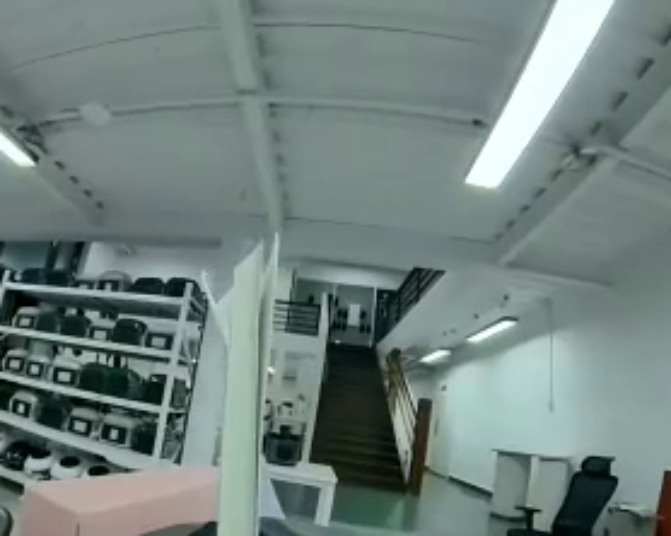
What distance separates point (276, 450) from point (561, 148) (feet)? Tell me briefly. 8.9 feet or so.
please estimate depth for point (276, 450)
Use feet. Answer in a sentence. That's 7.4 feet.
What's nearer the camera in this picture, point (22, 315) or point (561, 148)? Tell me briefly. Looks like point (561, 148).
